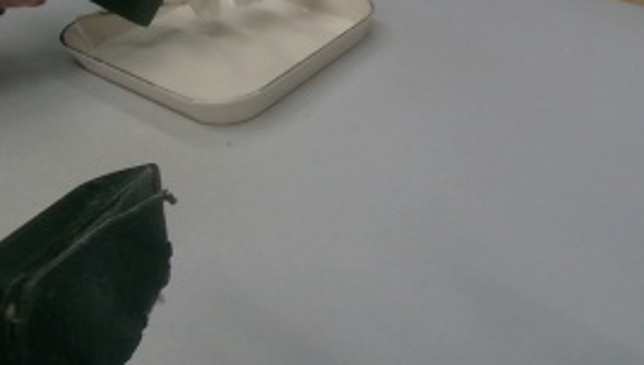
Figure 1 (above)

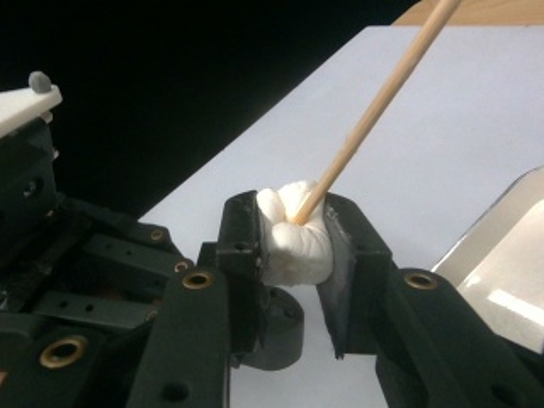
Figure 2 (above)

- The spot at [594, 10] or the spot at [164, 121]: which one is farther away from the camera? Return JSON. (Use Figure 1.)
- {"result": "spot at [594, 10]"}
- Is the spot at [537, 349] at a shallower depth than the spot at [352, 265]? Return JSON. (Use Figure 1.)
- {"result": true}
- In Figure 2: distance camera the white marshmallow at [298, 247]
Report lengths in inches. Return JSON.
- {"result_in": 3.5}
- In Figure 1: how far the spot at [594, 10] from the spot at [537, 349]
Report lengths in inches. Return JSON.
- {"result_in": 11.0}
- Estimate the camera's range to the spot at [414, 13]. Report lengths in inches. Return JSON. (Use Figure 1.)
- {"result_in": 14.0}
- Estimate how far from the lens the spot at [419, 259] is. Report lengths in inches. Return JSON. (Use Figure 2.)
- {"result_in": 9.0}
